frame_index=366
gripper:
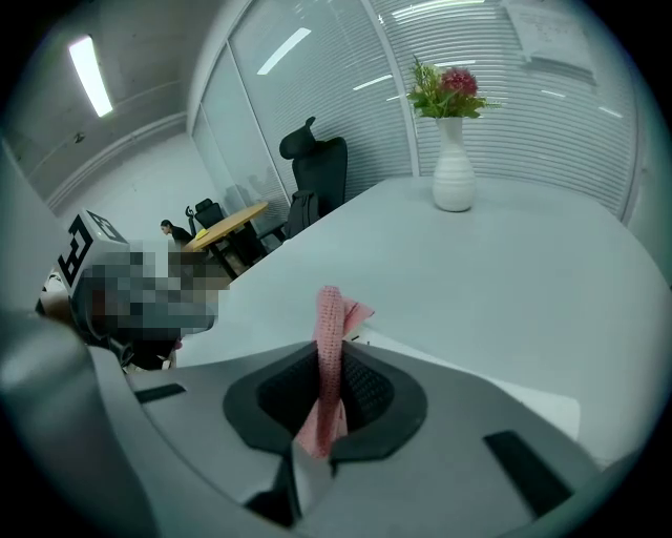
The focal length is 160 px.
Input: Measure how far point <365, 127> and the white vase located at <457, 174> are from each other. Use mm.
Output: Measured in 3D, the distance from point <365, 127> to the white vase located at <457, 174> is 657 mm.
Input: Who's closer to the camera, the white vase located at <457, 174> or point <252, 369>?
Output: Between the white vase located at <457, 174> and point <252, 369>, the one more in the foreground is point <252, 369>.
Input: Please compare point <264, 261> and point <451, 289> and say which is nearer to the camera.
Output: Looking at point <264, 261> and point <451, 289>, the camera sits closer to point <451, 289>.
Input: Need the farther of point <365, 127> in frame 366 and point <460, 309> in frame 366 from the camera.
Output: Between point <460, 309> in frame 366 and point <365, 127> in frame 366, the one that lies farther from the camera is point <365, 127> in frame 366.
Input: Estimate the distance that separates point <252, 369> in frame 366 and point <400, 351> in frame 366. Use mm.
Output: Measured point to point, point <252, 369> in frame 366 and point <400, 351> in frame 366 are 107 mm apart.
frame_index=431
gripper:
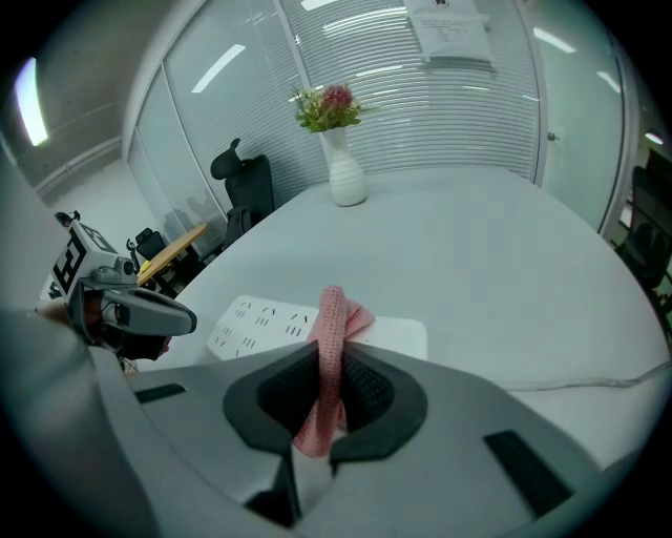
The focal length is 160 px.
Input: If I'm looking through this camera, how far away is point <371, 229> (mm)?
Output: Relative to the camera, point <371, 229> sits at a depth of 294 mm.
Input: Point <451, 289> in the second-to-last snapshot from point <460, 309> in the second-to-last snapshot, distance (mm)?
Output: The distance from point <451, 289> in the second-to-last snapshot to point <460, 309> in the second-to-last snapshot is 30 mm.
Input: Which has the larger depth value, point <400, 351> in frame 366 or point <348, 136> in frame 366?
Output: Between point <400, 351> in frame 366 and point <348, 136> in frame 366, the one lying at greater depth is point <348, 136> in frame 366.
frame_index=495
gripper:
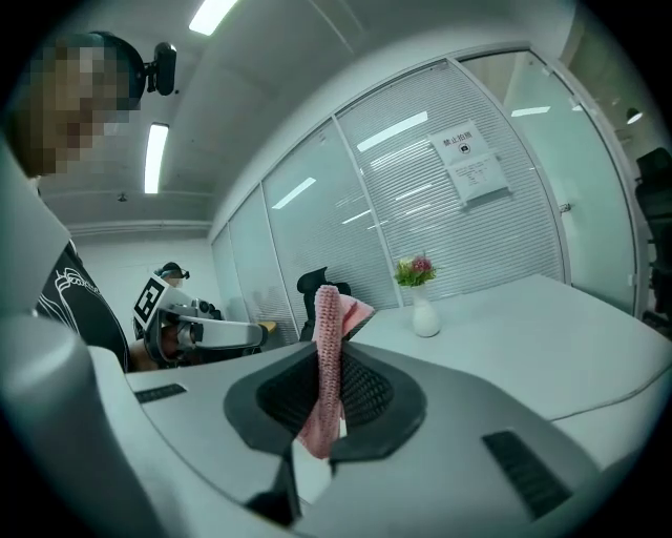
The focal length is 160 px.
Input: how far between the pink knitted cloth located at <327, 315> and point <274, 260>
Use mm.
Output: Measured in 3D, the distance from the pink knitted cloth located at <327, 315> to point <274, 260> is 1730 mm.
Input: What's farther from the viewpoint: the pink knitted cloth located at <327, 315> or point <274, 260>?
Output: Of the pink knitted cloth located at <327, 315> and point <274, 260>, the camera is farther from point <274, 260>.
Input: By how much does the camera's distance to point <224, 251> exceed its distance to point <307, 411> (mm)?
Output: Taking point <307, 411> as the reference, point <224, 251> is farther away by 2428 mm.
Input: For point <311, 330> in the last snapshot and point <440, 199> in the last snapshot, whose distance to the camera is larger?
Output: Looking at point <311, 330> in the last snapshot and point <440, 199> in the last snapshot, the one further back is point <311, 330> in the last snapshot.
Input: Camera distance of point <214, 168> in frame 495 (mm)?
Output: The picture puts point <214, 168> in frame 495 at a depth of 2358 mm.
